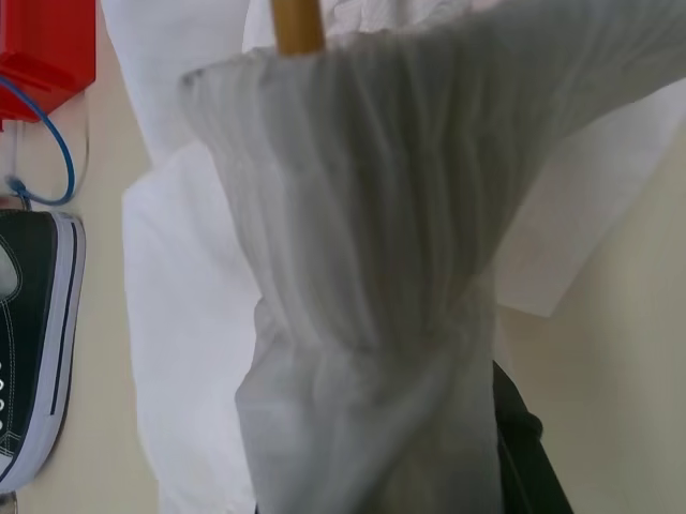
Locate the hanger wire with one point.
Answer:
(71, 172)

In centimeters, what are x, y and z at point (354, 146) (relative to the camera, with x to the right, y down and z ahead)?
(0.2, -1.7, 6.4)

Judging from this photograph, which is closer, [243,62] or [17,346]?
[243,62]

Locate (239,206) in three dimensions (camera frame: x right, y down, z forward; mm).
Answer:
(-19, -10, 79)

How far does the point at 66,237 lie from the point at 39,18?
0.19 meters

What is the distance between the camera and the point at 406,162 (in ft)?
0.22

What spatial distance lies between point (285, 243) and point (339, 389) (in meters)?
0.03

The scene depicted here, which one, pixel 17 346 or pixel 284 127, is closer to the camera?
pixel 284 127

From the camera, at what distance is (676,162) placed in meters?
0.15

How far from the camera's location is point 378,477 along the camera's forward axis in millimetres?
62

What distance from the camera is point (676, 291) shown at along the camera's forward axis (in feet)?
0.50

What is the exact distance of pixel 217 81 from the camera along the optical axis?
0.242 feet

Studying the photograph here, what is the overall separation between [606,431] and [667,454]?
0.02 m

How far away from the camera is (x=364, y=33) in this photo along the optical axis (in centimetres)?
6.5

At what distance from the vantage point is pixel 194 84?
7.9cm

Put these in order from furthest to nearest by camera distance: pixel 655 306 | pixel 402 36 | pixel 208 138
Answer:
pixel 655 306
pixel 208 138
pixel 402 36

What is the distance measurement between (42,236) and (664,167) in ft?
1.44

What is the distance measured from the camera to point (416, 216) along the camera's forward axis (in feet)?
0.23
